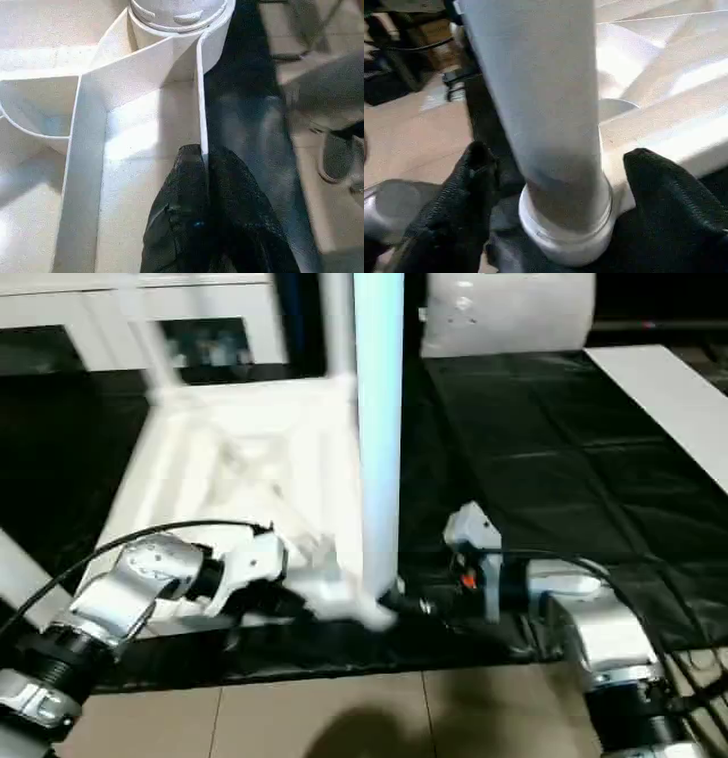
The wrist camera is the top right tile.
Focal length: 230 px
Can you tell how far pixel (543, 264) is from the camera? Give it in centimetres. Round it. 18cm
